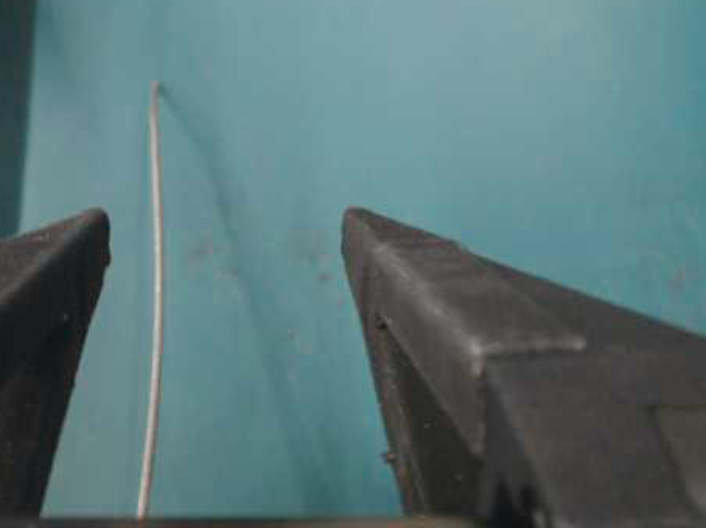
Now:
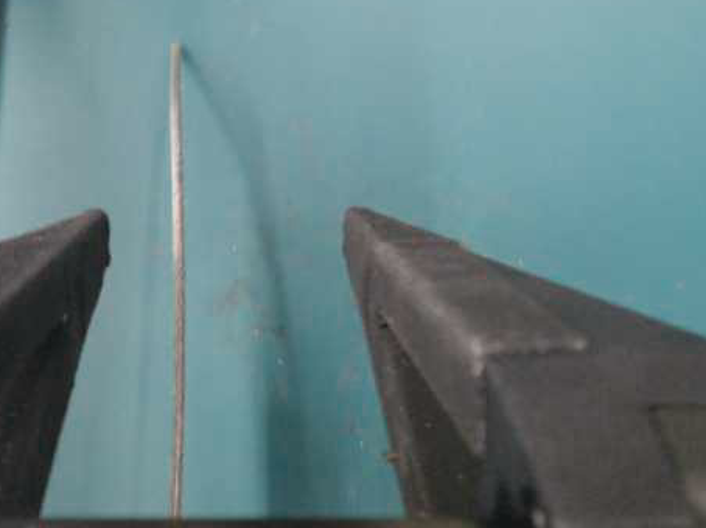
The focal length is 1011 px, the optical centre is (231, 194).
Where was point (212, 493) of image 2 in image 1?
[194, 391]
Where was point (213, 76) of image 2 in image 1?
[184, 105]
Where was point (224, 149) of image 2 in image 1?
[194, 154]
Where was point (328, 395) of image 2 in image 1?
[276, 318]
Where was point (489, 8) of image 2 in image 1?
[382, 47]
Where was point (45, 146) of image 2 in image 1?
[64, 159]
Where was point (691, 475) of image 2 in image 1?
on the gripper
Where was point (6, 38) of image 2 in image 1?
[34, 87]
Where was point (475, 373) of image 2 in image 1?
on the gripper
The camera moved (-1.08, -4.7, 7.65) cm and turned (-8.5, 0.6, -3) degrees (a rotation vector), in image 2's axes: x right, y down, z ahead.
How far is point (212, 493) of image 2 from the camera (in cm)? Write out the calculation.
Match in image 1: (194, 391)
Lens distortion: small
Without the rotation = (194, 391) rotated by (8.5, -0.6, 3) degrees = (178, 236)
Parallax in y = 236 − 493 = -257 px
Pixels from centre = 236 − 194 = 42 px
Depth = (focal length × move down − pixels from centre × move ahead) ÷ parallax = (1011 × (-4.7) − 42 × 7.65) ÷ (-257) = (-4751.7 − 321.3) ÷ (-257) = -5073 ÷ (-257) = 19.7 cm
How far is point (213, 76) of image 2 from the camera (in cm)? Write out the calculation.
Match in image 1: (184, 105)
Lens distortion: small
Without the rotation = (184, 105) rotated by (8.5, -0.6, 3) degrees = (181, -52)
Parallax in y = -52 − 76 = -128 px
Pixels from centre = -52 − 194 = -246 px
Depth = (focal length × move down − pixels from centre × move ahead) ÷ parallax = (1011 × (-4.7) − (-246) × 7.65) ÷ (-128) = (-4751.7 − (-1881.9)) ÷ (-128) = -2869.8 ÷ (-128) = 22.4 cm
